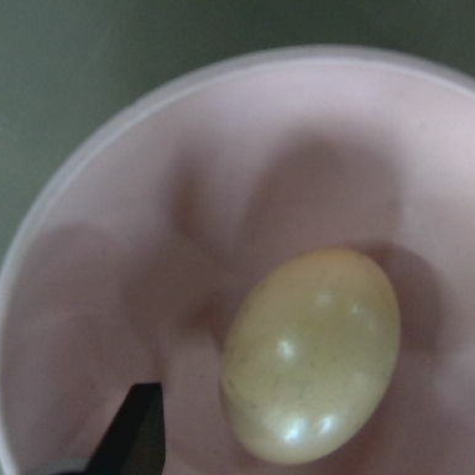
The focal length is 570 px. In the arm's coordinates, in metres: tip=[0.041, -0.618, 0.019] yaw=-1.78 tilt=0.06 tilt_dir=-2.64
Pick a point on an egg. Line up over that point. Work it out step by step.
Egg: at (314, 333)
Spot straight below the gripper: (333, 395)
Offset right in the image ~ -0.006 m
Offset up in the image ~ 0.025 m
Image right, in the arm's axes = (cos(yaw), sin(yaw)) = (cos(-1.78), sin(-1.78)) = (-0.208, -0.978)
Image up, in the arm's axes = (-sin(yaw), cos(yaw)) = (0.978, -0.208)
Move = offset right * image right + offset up * image up = -0.006 * (-0.208, -0.978) + 0.025 * (0.978, -0.208) = (0.026, 0.001) m
Target = tip + move = (0.041, -0.618) + (0.026, 0.001) = (0.067, -0.617) m
Distance to move = sqrt(0.026**2 + 0.001**2) = 0.026 m
Lined up before the move (within 0.02 m)? 0.026 >= 0.02, so no
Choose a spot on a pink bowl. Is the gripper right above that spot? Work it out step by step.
Pink bowl: at (265, 157)
Spot straight below the gripper: (333, 395)
Offset right in the image ~ -0.017 m
Offset up in the image ~ 0.068 m
Image right, in the arm's axes = (cos(yaw), sin(yaw)) = (cos(-1.78), sin(-1.78)) = (-0.208, -0.978)
Image up, in the arm's axes = (-sin(yaw), cos(yaw)) = (0.978, -0.208)
Move = offset right * image right + offset up * image up = -0.017 * (-0.208, -0.978) + 0.068 * (0.978, -0.208) = (0.070, 0.002) m
Target = tip + move = (0.041, -0.618) + (0.070, 0.002) = (0.111, -0.616) m
Distance to move = sqrt(0.070**2 + 0.002**2) = 0.070 m
Lined up (within 0.02 m)? 0.070 >= 0.02, so no
